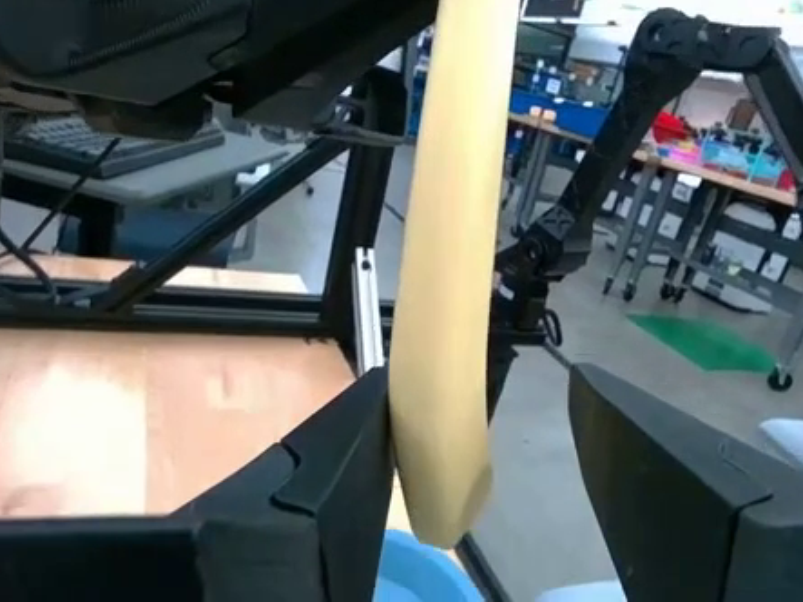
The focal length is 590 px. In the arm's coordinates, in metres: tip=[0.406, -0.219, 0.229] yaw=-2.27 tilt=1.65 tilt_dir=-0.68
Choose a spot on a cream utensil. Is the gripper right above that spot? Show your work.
Cream utensil: pixel (446, 276)
Where the gripper would land: below the image
Offset right in the image ≈ -0.013 m
Offset up in the image ≈ -0.015 m (measured parallel to the ground, though from here the point appears above the landing spot)
Image right, in the arm's axes = (cos(yaw), sin(yaw)) = (cos(-2.27), sin(-2.27)) = (-0.644, -0.765)
Image up, in the arm's axes = (-sin(yaw), cos(yaw)) = (0.765, -0.644)
Move = offset right · image right + offset up · image up = -0.013 · (-0.644, -0.765) + (-0.015) · (0.765, -0.644) = (-0.003, 0.020) m
New position = tip + move = (0.406, -0.219) + (-0.003, 0.020) = (0.403, -0.199) m
Distance to move = √((-0.003)² + 0.020²) = 0.02022 m
Lined up (within 0.02 m)? 0.02022 ≥ 0.02, so no
